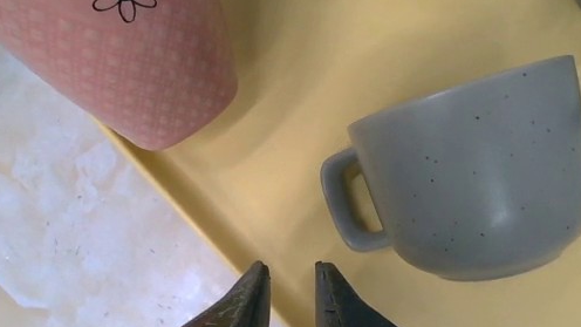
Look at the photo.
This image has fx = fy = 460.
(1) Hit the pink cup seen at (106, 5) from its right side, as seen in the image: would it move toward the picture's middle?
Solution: no
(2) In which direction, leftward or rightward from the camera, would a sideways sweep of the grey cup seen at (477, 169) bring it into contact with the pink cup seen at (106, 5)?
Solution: leftward
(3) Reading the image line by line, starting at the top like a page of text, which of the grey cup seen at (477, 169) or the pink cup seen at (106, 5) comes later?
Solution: the grey cup
